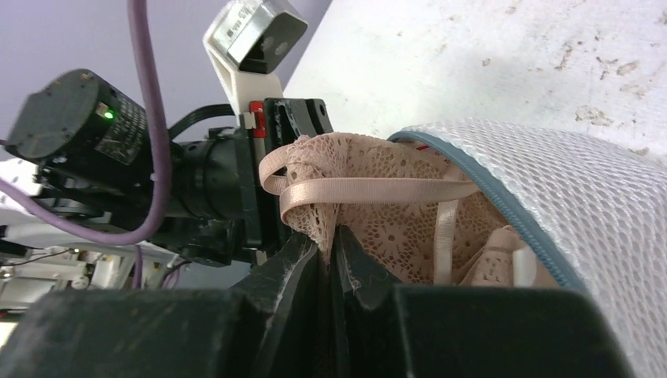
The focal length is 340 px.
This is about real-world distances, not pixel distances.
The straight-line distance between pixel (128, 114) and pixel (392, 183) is 15.5 centimetres.
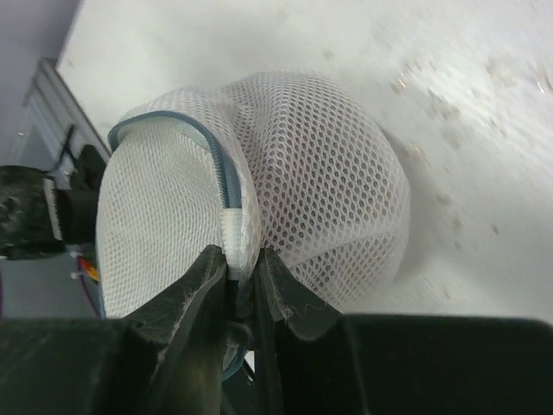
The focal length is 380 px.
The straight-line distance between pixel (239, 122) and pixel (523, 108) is 16.8 centimetres.
